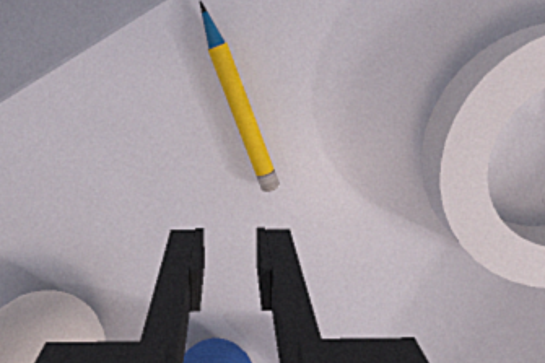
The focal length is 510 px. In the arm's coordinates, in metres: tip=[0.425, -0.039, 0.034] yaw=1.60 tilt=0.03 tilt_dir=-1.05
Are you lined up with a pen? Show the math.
Pen: pixel (239, 104)
Spot straight below the gripper: (236, 126)
Error right in the image ≈ 0.002 m
Error up in the image ≈ 0.011 m
Image right, in the arm's axes = (cos(yaw), sin(yaw)) = (cos(1.60), sin(1.60)) = (-0.029, 1.000)
Image up, in the arm's axes = (-sin(yaw), cos(yaw)) = (-1.000, -0.029)
Move = error right · image right + error up · image up = 0.002 · (-0.029, 1.000) + 0.011 · (-1.000, -0.029) = (-0.011, 0.002) m
Target = tip + move = (0.425, -0.039) + (-0.011, 0.002) = (0.414, -0.037) m
Distance to move = √((-0.011)² + 0.002²) = 0.011 m
Lined up (within 0.02 m)? 0.011 < 0.02, so yes
